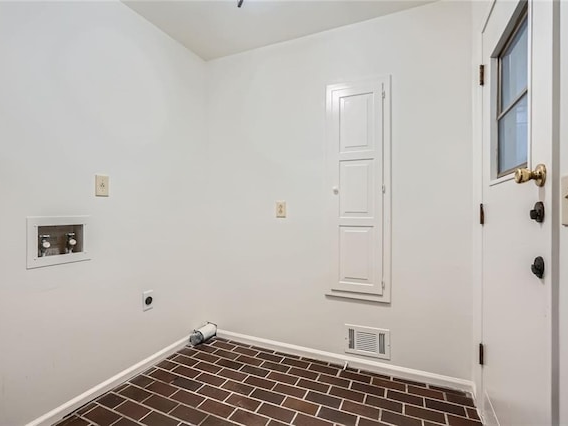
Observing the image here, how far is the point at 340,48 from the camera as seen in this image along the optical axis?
2.06 meters

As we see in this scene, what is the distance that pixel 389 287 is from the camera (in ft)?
6.31

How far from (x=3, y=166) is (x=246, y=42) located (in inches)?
68.9

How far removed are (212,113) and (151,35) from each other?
0.69 meters

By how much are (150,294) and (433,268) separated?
1.89 m

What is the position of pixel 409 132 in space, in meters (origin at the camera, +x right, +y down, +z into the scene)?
(0.80, -0.51, 1.88)

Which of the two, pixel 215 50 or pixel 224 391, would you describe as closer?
pixel 224 391

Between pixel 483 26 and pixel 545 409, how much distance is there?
1.64 metres

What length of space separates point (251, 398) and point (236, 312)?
82cm

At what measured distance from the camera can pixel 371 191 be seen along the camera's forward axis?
196 cm

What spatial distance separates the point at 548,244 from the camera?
2.53ft

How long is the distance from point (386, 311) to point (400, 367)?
36 centimetres

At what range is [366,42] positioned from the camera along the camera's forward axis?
199 centimetres

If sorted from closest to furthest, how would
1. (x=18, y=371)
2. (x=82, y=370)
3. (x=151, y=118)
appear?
(x=18, y=371) → (x=82, y=370) → (x=151, y=118)

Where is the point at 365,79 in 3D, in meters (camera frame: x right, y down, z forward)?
(0.55, -0.90, 1.97)

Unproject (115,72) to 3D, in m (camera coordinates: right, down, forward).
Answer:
(-1.04, -0.87, 1.80)

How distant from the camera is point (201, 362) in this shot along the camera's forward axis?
2.07 meters

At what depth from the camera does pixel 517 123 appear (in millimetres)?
1138

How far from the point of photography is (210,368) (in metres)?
1.98

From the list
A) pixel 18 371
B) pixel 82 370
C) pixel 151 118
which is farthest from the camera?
pixel 151 118

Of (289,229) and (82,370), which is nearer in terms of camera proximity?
(82,370)

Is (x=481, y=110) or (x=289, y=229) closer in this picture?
(x=481, y=110)

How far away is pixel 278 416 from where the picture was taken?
152 centimetres
